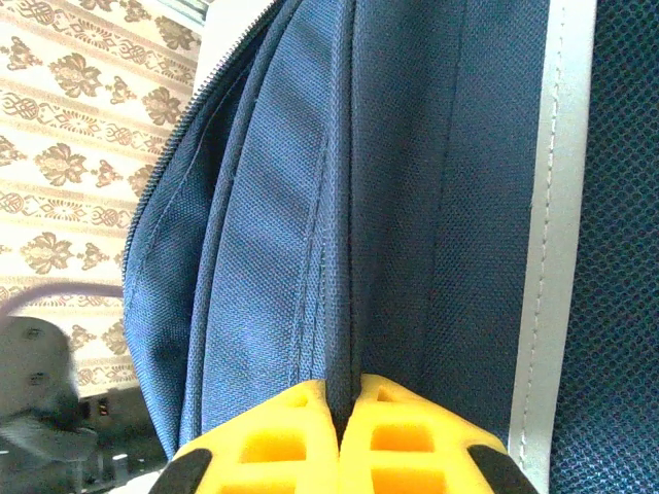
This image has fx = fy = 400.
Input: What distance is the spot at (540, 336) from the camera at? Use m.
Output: From the lens, the spot at (540, 336) is about 0.096 metres away.
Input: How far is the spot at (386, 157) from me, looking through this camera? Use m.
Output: The distance between the lens and the spot at (386, 157) is 0.099 metres.
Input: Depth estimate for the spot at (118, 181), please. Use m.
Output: The camera depth at the spot at (118, 181) is 0.687 metres.
